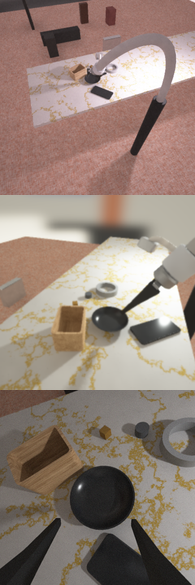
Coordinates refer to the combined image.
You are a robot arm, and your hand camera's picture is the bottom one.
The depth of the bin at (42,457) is thirty centimetres.
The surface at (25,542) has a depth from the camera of twenty-six centimetres.
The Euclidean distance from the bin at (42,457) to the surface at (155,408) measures twenty-nine centimetres.
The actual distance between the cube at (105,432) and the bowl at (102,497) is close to fifteen centimetres.
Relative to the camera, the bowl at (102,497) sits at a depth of twenty-five centimetres.
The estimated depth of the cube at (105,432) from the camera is twenty-eight centimetres.
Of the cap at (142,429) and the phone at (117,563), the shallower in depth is the phone.
